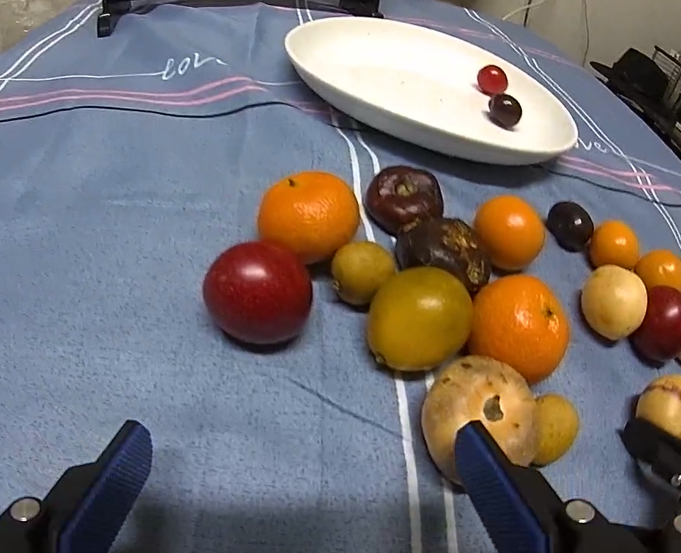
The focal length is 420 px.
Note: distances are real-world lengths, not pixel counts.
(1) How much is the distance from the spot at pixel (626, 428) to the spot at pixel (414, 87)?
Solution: 30.9 cm.
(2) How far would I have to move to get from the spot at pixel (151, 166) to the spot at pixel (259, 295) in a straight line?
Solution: 13.2 cm.
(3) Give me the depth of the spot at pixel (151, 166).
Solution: 21.8 cm.
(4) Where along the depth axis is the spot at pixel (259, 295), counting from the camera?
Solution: 13.9 cm.
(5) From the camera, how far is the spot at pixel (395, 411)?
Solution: 15.2 cm.
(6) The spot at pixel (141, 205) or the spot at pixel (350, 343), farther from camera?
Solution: The spot at pixel (141, 205).
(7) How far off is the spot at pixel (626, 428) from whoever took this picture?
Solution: 15.8 cm.
